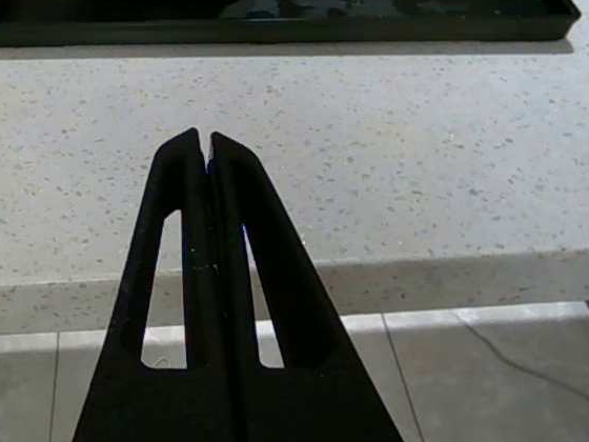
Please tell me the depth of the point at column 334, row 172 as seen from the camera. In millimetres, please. 348 millimetres
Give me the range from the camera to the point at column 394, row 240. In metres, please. 0.319 metres
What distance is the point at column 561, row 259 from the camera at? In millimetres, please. 327 millimetres
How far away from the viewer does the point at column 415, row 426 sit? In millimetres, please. 1179 millimetres
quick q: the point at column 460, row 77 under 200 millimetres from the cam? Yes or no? no
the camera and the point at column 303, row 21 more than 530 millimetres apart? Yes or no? no
